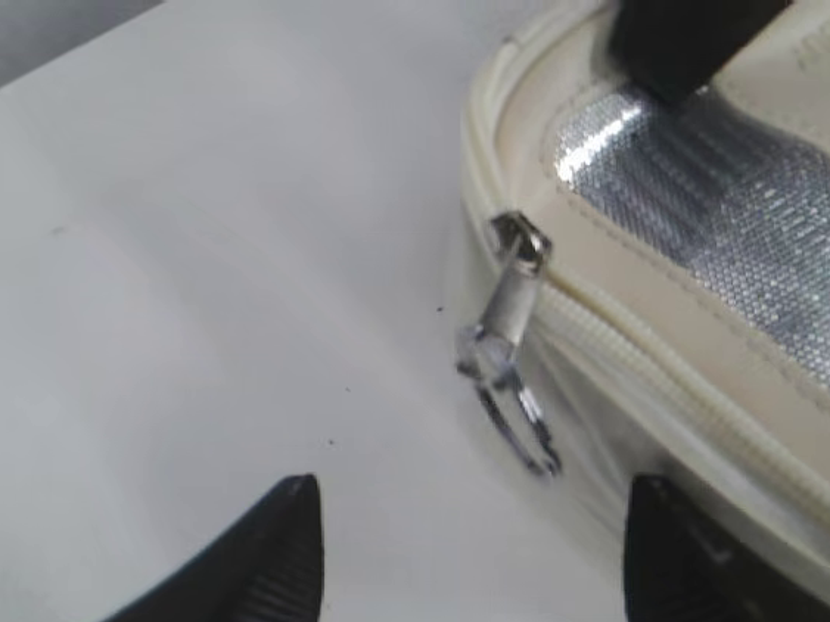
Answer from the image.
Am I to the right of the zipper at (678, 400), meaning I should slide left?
No.

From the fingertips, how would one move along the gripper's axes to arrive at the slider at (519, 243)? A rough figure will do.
Right 0.01 m, up 0.05 m, forward 0.01 m.

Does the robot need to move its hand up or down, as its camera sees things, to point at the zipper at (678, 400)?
Up.

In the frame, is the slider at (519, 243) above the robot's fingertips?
Yes.

